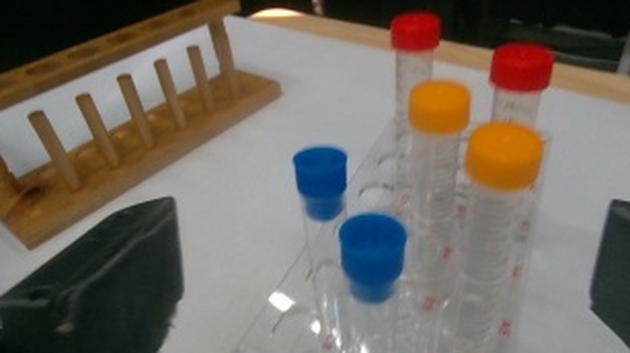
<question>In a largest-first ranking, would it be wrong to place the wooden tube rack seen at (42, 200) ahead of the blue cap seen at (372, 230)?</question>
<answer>No.</answer>
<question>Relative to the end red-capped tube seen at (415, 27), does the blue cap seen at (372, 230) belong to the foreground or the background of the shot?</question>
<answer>The foreground.</answer>
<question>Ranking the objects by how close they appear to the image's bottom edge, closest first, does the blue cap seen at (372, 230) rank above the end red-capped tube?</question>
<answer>Yes.</answer>
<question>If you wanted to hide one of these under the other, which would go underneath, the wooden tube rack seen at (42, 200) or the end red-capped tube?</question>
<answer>The end red-capped tube.</answer>
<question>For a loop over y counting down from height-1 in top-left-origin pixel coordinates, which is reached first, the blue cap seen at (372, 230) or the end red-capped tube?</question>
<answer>The blue cap.</answer>
